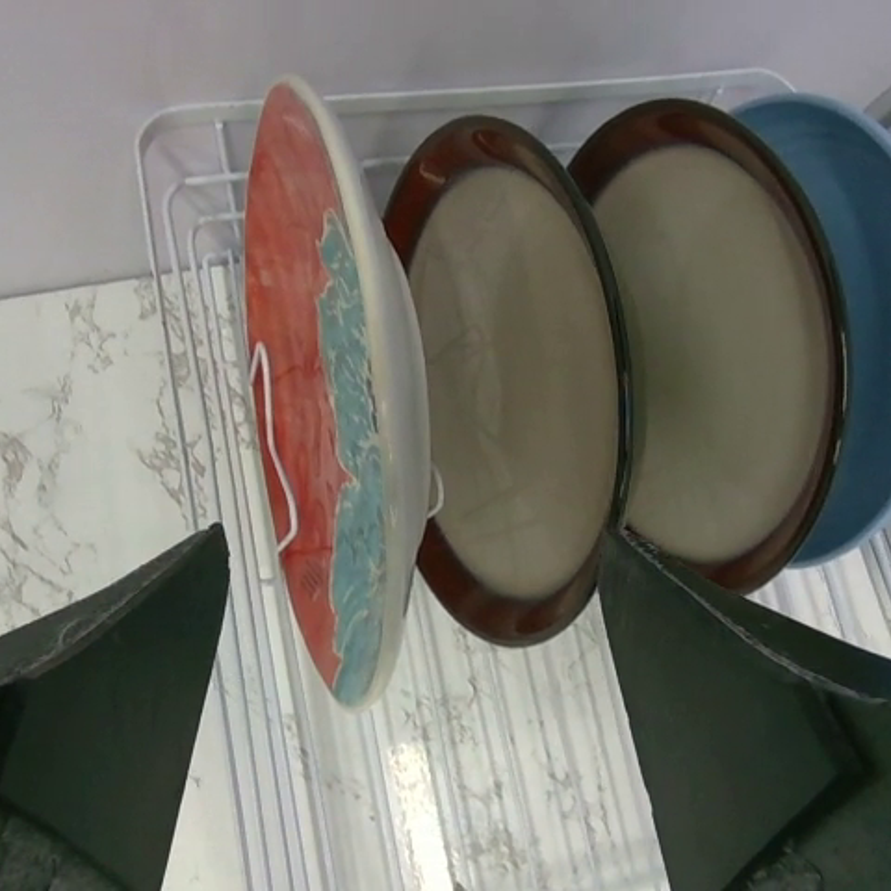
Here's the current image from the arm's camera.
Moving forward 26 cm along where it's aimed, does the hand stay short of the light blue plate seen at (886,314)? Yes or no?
no
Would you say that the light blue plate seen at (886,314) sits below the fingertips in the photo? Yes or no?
no
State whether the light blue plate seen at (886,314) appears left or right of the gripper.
right
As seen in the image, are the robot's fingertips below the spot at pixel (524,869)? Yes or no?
no
